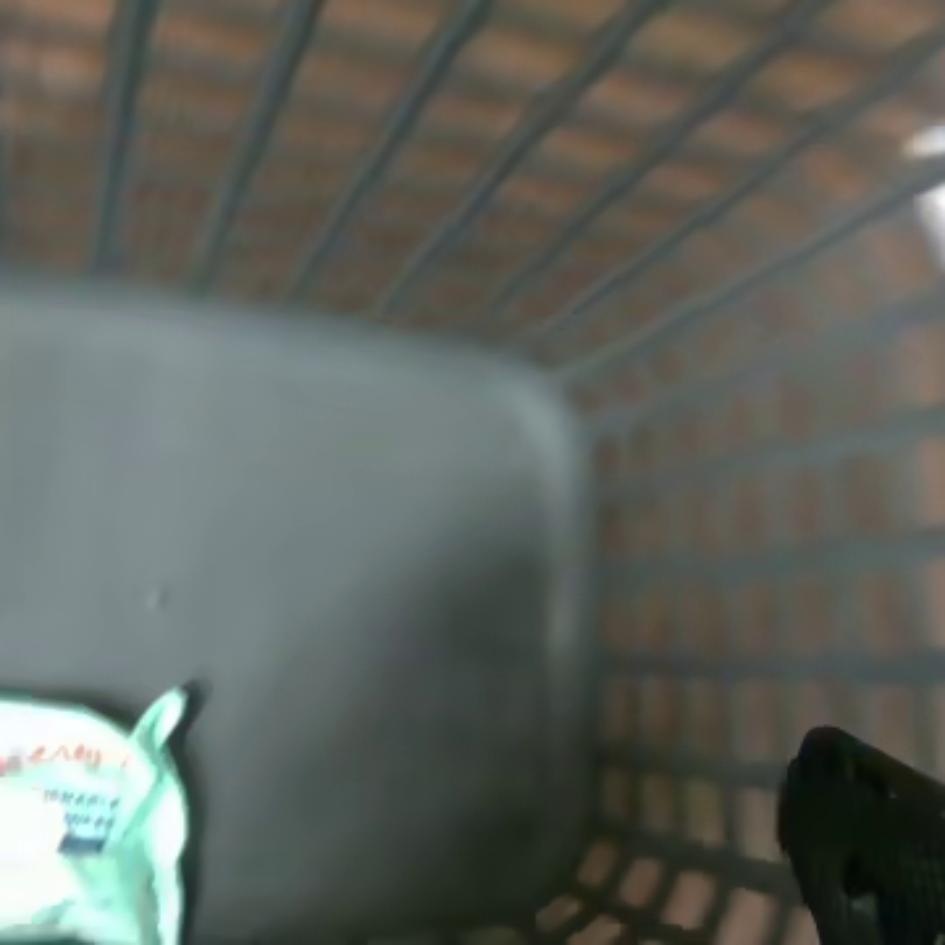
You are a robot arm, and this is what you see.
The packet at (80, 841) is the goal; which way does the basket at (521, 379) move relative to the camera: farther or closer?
Closer
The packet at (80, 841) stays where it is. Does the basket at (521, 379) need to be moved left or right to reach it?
Left
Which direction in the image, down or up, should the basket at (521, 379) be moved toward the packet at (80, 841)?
Down
